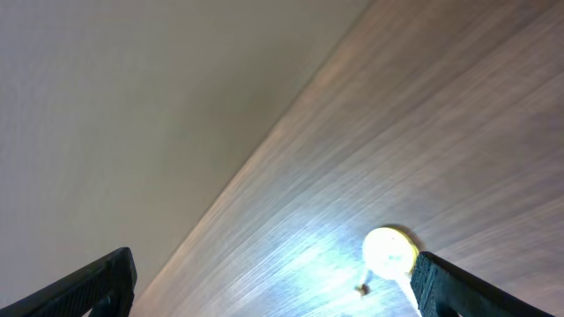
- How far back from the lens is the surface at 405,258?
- Maybe 10.8 inches.
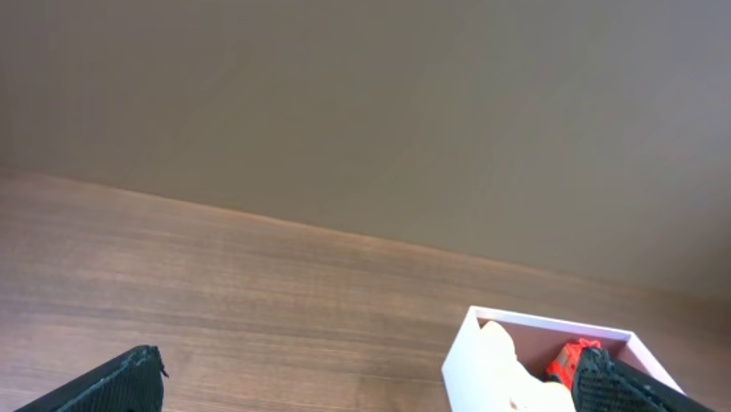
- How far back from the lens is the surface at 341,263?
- Maybe 23.6 inches.
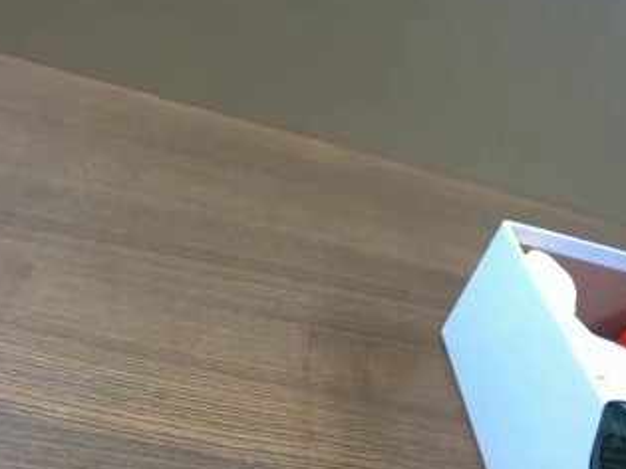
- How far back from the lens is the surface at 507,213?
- Maybe 24.8 inches.
